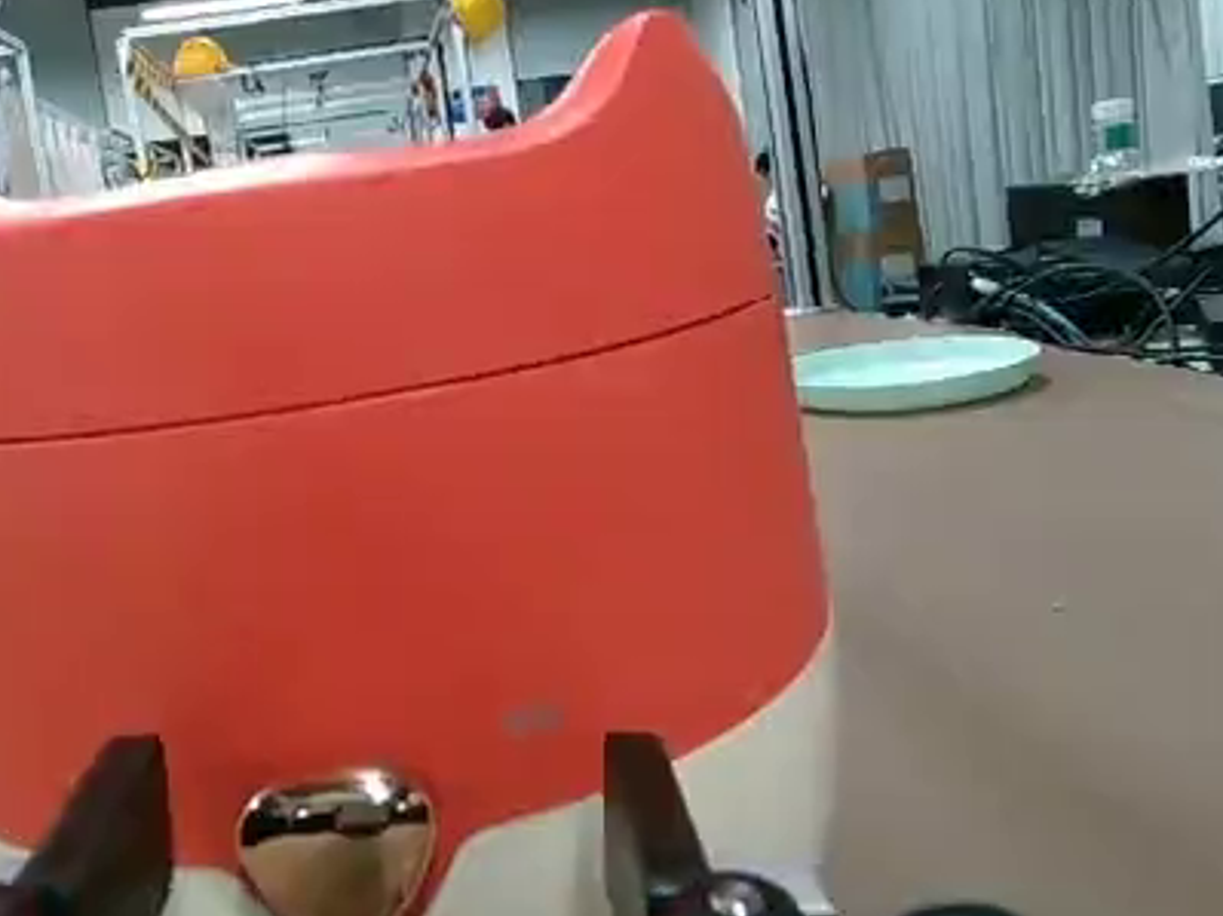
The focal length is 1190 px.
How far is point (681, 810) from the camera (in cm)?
12.4
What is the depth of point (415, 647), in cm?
16.0
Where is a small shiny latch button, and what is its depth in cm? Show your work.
Position in the image: (338, 853)
Opposite edges: (249, 886), (432, 847)
Span in the image = sqrt((432 - 249)**2 + (886 - 847)**2) = 187 px
True span ~ 2.5 cm
Distance from the camera = focal length * true span / span in the image = 1190 * 2.5 / 187 = 15.9 cm
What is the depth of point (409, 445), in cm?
15.7
